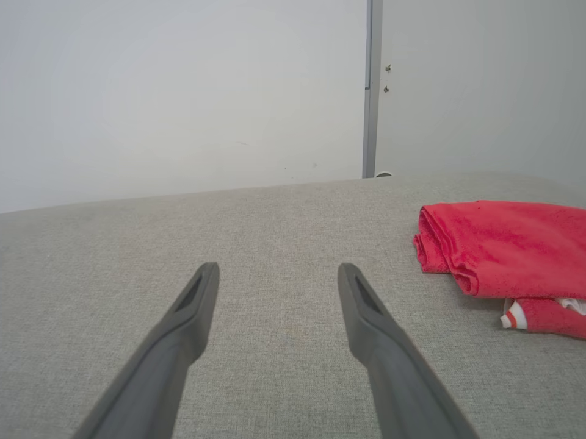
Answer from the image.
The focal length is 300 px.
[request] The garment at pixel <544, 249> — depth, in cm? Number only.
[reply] 24.4
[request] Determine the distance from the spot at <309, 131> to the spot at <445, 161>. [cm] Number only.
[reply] 35.4
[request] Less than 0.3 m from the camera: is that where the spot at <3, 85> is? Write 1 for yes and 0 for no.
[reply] 0
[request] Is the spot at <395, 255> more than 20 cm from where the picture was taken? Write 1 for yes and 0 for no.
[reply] 1
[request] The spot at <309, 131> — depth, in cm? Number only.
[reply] 62.3
